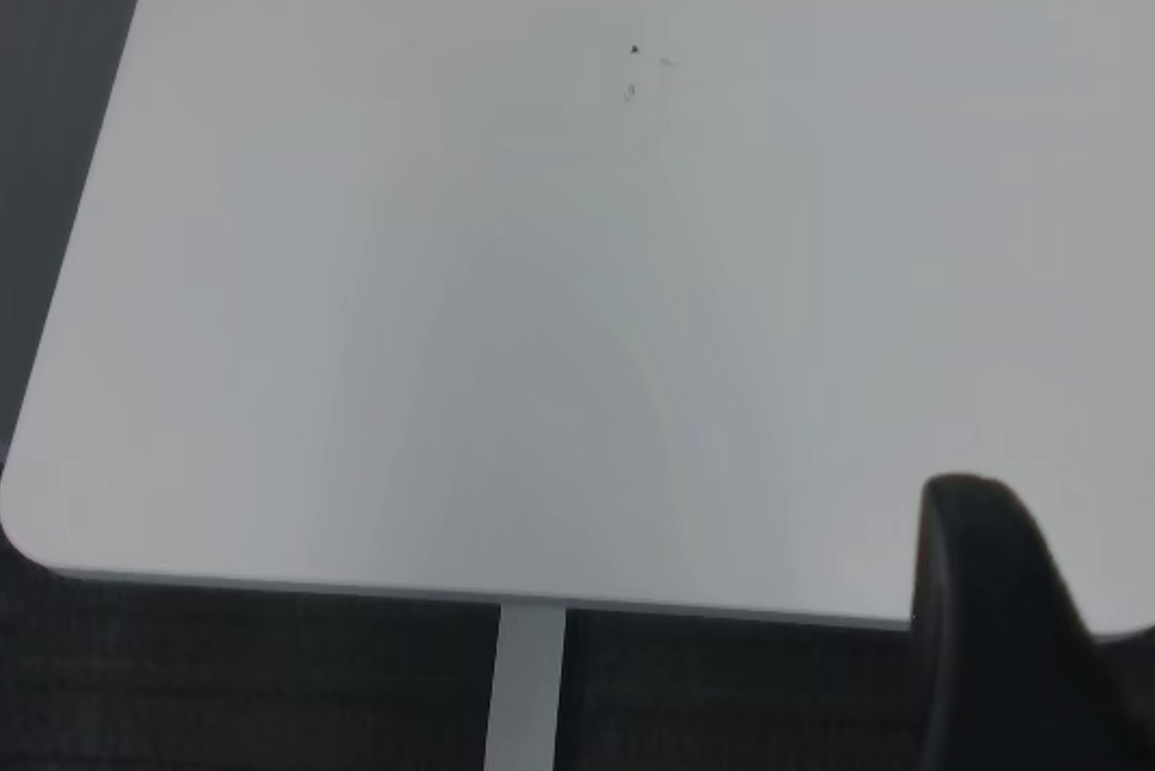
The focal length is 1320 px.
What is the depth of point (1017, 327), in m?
0.503
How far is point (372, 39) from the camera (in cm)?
56.7
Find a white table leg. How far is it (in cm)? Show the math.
Position in the image: (527, 679)
Opposite edges: (494, 685), (558, 691)
Size in pixels = √((558 - 494)² + (691 - 685)²) = 64 px
True size ≈ 5.7 cm
Depth = focal length · true size / size in pixels = 1320 · 5.7 / 64 = 117.6 cm
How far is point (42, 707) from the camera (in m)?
1.186
